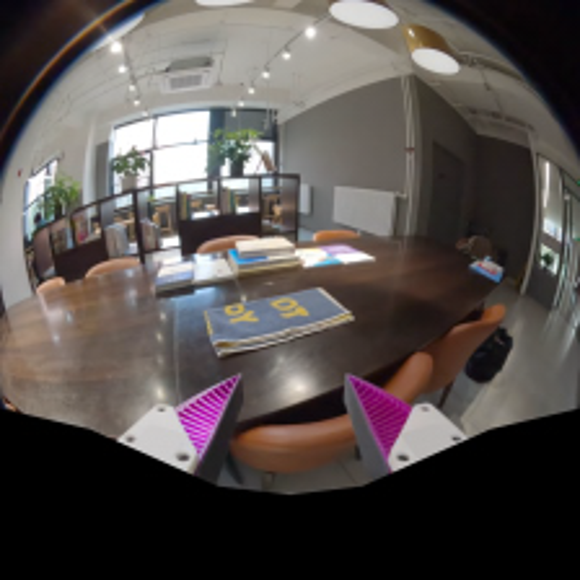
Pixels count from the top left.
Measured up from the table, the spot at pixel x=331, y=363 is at 0.0 centimeters.
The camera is 33.6 centimeters above the table.
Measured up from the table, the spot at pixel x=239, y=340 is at 2.0 centimeters.
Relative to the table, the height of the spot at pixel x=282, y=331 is 1.6 centimeters.
